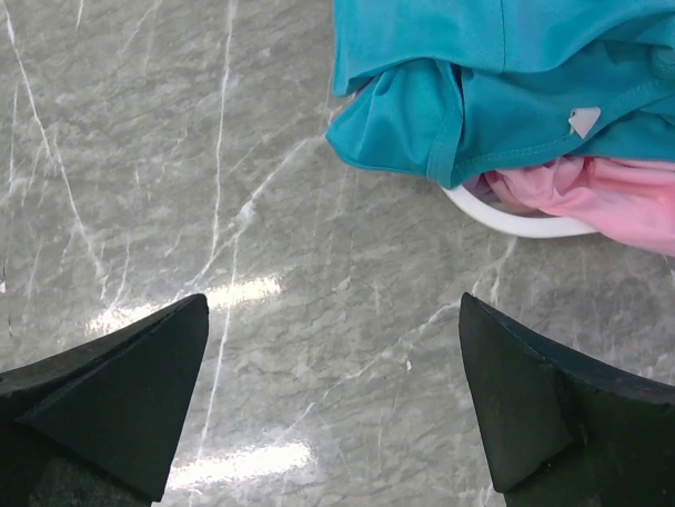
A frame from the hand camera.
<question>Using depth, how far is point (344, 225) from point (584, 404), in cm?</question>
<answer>30.4 cm</answer>
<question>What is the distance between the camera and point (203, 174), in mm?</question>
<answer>384 mm</answer>
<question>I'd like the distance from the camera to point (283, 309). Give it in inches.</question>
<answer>14.4 in</answer>
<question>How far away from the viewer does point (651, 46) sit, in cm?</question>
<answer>21.3 cm</answer>
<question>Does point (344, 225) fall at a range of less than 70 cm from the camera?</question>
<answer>yes</answer>
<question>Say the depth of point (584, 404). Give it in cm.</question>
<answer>6.9 cm</answer>
